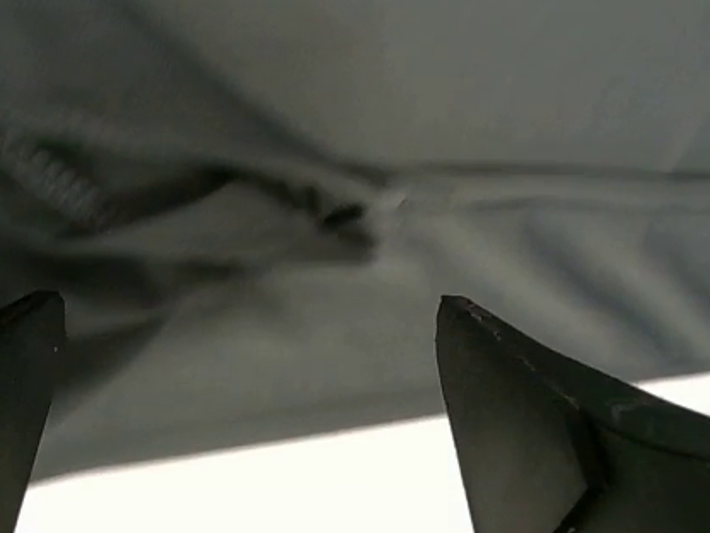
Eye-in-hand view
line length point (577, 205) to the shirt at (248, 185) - 5 in.
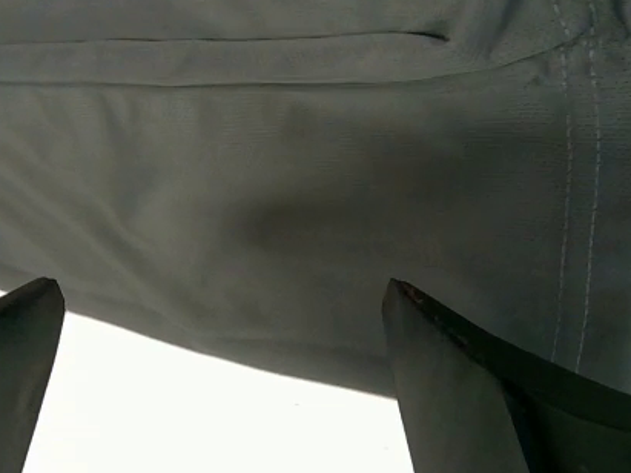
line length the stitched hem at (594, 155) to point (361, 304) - 3 in.
